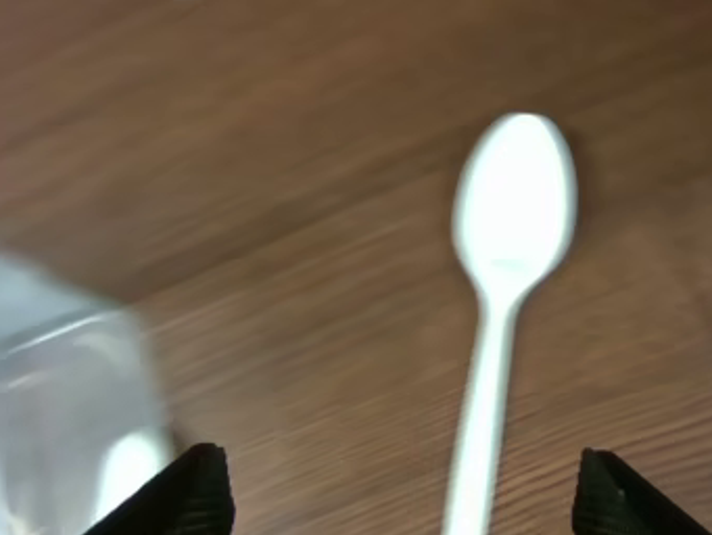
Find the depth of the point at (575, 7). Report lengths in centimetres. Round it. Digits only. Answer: 26
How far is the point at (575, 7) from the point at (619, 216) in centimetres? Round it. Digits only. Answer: 9
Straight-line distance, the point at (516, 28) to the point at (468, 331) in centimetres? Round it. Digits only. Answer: 12
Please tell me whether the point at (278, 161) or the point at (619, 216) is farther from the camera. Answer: point at (278, 161)
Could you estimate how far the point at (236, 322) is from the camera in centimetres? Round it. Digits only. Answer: 26
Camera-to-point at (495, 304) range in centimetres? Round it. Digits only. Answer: 24
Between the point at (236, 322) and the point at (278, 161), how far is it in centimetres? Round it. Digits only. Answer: 7
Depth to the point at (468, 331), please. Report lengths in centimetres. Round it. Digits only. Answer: 24
